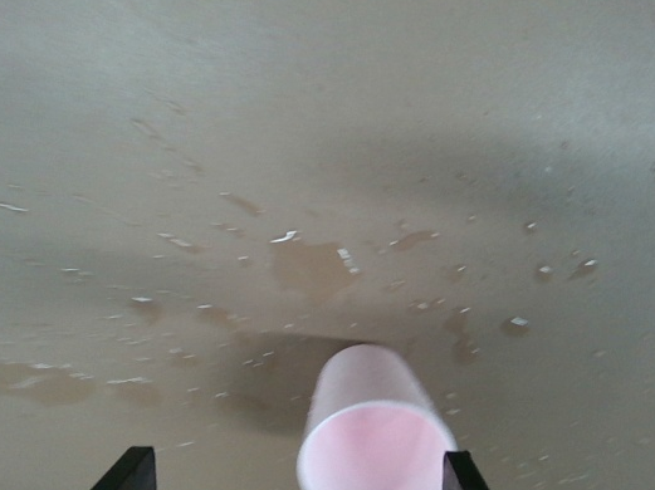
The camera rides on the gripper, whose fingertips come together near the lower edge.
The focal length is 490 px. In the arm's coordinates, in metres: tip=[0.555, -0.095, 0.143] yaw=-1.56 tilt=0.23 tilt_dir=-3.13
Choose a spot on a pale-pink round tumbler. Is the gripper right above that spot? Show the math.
Pale-pink round tumbler: at (370, 401)
Where the gripper would land: (313, 317)
Gap right in the image: about 0.029 m
Gap up in the image: about -0.011 m
Image right, in the arm's axes = (cos(yaw), sin(yaw)) = (cos(-1.56), sin(-1.56)) = (0.011, -1.000)
Image up, in the arm's axes = (-sin(yaw), cos(yaw)) = (1.000, 0.011)
Move = gap right * image right + gap up * image up = 0.029 * (0.011, -1.000) + (-0.011) * (1.000, 0.011) = (-0.011, -0.029) m
New position = tip + move = (0.555, -0.095) + (-0.011, -0.029) = (0.544, -0.124) m
Distance to move = sqrt((-0.011)^2 + (-0.029)^2) = 0.031 m
Lined up (within 0.02 m)? 0.031 >= 0.02, so no
